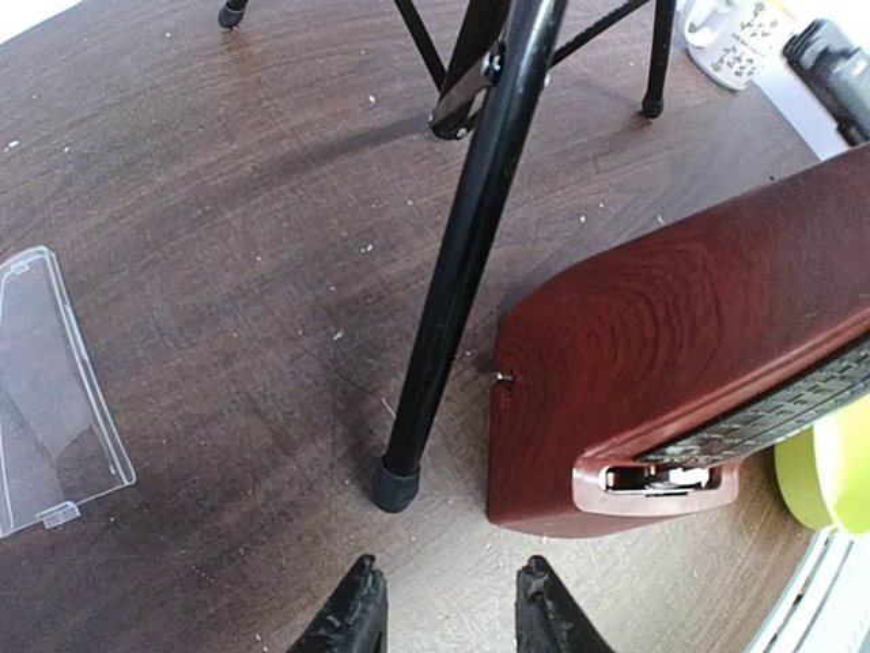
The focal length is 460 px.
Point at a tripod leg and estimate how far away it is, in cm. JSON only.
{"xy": [533, 21], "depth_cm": 8.3}
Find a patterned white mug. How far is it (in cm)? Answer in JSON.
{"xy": [732, 34], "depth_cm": 34.4}
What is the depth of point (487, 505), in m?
0.189
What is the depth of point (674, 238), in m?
0.139
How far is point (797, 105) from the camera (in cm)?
42.6
